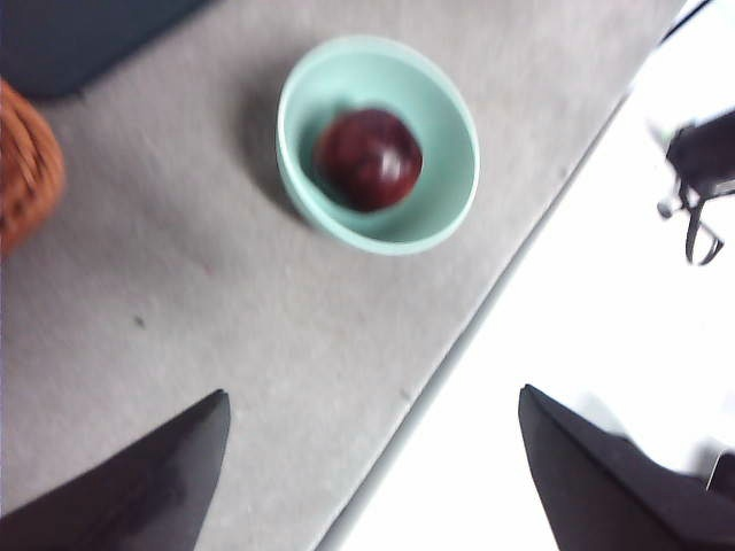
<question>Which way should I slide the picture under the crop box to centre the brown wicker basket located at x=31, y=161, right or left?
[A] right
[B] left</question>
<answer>A</answer>
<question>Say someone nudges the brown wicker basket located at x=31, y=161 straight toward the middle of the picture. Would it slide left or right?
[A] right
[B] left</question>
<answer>A</answer>
